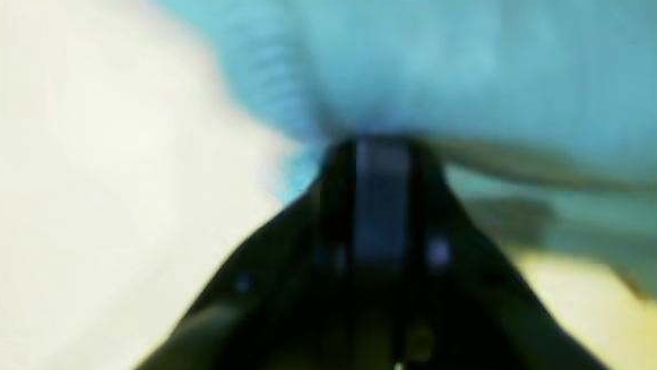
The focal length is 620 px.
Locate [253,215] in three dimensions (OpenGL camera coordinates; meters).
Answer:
(-0.017, -0.008, -0.148)

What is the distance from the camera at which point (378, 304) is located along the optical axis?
9.8 cm

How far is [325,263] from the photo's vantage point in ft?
0.318

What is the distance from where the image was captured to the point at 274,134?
151 mm

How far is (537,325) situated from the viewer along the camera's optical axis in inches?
2.99

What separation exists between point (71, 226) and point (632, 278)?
0.135m

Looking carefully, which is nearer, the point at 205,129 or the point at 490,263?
the point at 490,263

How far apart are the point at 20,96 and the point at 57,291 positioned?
49mm

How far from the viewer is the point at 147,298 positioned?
0.148 metres

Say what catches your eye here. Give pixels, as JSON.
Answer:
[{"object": "T-shirt", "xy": [594, 22]}]

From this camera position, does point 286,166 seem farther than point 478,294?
Yes

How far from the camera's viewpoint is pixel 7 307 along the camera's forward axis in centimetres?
15.2

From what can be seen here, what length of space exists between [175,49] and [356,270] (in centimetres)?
8.7

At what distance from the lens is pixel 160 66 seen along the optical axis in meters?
0.156

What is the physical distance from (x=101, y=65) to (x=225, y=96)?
3.2 centimetres

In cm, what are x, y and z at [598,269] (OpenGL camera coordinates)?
(6.4, -2.0, -14.1)

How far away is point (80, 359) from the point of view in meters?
0.148
